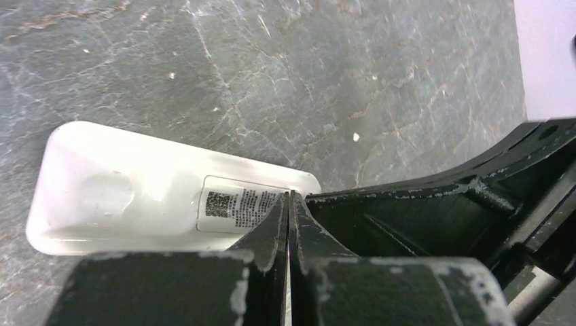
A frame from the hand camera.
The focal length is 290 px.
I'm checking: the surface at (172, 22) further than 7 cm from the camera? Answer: Yes
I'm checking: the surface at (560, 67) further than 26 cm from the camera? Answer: Yes
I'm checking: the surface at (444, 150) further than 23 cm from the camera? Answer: Yes
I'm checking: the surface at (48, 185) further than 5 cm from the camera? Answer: Yes
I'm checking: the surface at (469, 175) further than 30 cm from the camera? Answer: No
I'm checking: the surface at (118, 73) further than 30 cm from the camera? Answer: No
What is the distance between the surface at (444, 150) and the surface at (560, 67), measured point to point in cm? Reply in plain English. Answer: roughly 36.2 cm
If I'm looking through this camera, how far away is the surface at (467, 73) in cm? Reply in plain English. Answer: Looks like 35.8 cm.
